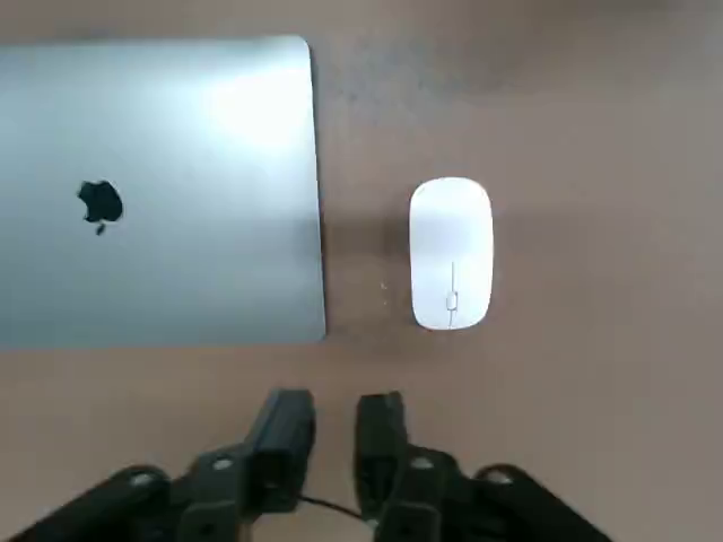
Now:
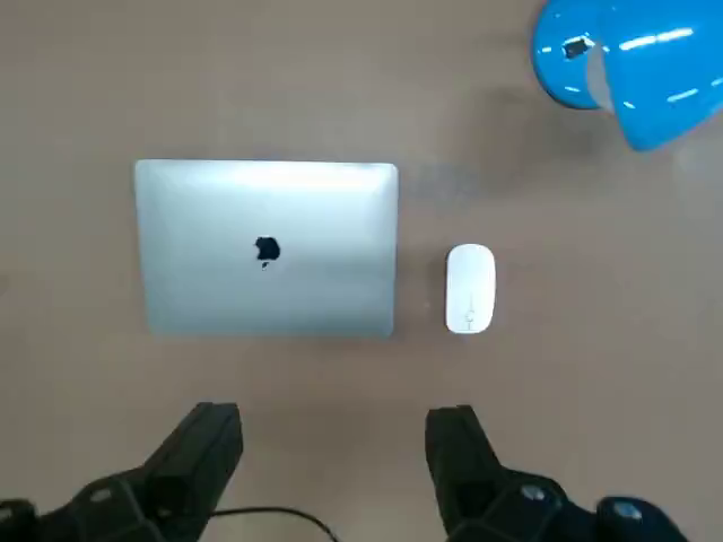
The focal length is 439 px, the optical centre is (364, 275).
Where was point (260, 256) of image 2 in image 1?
[89, 217]
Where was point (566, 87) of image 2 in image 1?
out of view
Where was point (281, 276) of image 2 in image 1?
[133, 247]
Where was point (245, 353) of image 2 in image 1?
[97, 374]
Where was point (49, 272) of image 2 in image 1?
out of view
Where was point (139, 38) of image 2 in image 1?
out of view
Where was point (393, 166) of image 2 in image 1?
[303, 42]
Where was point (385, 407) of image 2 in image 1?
[326, 446]
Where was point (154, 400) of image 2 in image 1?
out of view
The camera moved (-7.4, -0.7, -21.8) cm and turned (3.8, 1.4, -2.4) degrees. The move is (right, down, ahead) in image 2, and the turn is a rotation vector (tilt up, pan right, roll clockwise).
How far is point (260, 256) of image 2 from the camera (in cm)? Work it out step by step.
Match in image 1: (89, 217)
Lens distortion: small
Corrected for the turn = (89, 217) rotated by (-3.8, -1.4, 2.4) degrees = (78, 234)
Parallax in x = 78 - 260 = -182 px
Pixels from centre = 78 - 364 = -286 px
Depth = (focal length × move right - pixels from centre × move ahead) / parallax = (439 × (-7.4) - (-286) × (-21.8)) / (-182) = (-3248.6 - 6234.8) / (-182) = -9483.4 / (-182) = 52.1 cm
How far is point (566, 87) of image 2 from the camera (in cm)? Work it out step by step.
Match in image 1: out of view, so can't triangulate
Depth ≈ 49.3 cm
